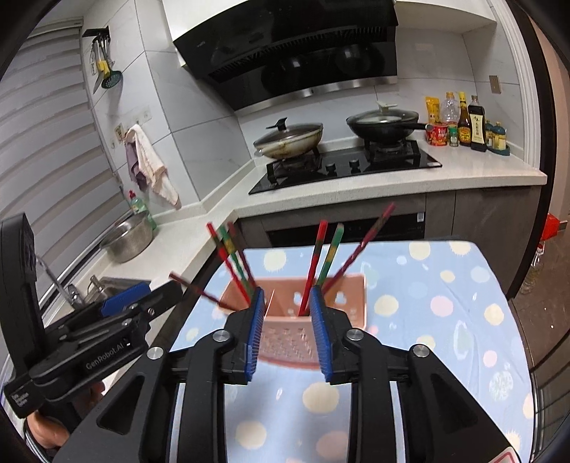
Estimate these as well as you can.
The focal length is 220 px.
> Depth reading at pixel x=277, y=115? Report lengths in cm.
around 109.5 cm
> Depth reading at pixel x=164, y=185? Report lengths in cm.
around 79.1 cm
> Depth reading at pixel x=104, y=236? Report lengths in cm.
around 77.6 cm
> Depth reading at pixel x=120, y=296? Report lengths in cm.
around 15.9 cm
